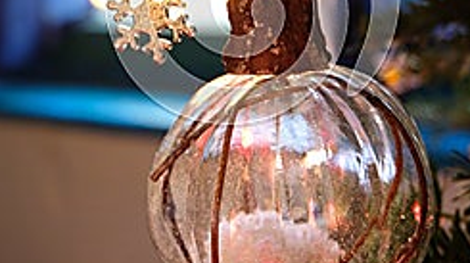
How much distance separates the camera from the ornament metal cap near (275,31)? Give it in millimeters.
597 mm.

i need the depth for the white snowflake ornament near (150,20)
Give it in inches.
It's roughly 23.1 in from the lens.

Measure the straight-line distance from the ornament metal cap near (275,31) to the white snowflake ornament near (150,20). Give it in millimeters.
I'd say 37 mm.

